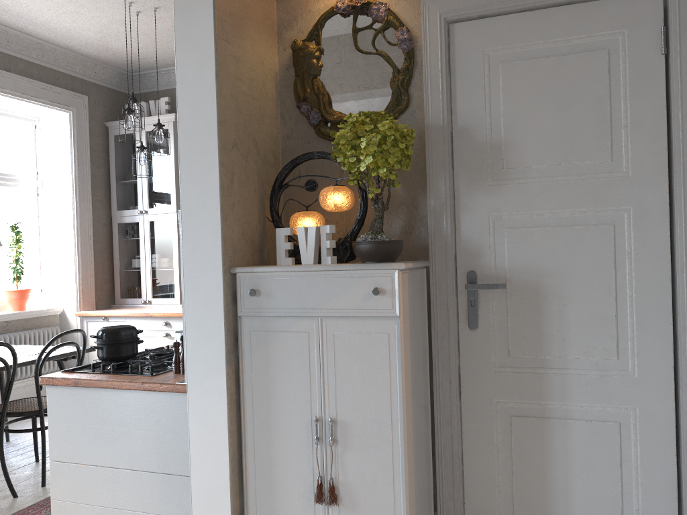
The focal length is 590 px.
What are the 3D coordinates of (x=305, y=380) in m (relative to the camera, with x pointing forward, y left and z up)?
(2.09, 0.22, -0.43)

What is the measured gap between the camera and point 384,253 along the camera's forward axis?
2.10 meters

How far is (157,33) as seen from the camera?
5186mm

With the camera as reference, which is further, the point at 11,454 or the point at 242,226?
the point at 11,454

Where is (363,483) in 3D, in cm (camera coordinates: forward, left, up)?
(202, 2, -77)

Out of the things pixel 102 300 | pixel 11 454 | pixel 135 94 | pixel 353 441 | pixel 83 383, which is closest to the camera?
pixel 353 441

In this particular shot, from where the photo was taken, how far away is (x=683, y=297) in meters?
2.01

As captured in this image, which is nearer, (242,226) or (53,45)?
(242,226)

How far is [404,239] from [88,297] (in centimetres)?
452

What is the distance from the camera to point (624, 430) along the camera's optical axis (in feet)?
6.93

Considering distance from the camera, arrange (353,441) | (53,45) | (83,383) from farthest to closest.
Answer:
(53,45)
(83,383)
(353,441)

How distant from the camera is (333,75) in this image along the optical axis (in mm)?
2470

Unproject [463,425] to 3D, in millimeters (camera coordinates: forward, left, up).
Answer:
(2298, -364, -650)

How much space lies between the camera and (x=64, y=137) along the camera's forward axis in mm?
5725

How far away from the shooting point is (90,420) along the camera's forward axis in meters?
2.43

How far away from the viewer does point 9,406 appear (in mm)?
3728

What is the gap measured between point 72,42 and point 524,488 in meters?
5.28

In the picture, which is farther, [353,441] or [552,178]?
[552,178]

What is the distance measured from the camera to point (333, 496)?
6.71ft

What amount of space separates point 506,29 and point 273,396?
1.60 metres

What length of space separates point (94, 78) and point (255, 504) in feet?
17.3

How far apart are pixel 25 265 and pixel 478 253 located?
958 centimetres

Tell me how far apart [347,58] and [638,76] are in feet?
3.64
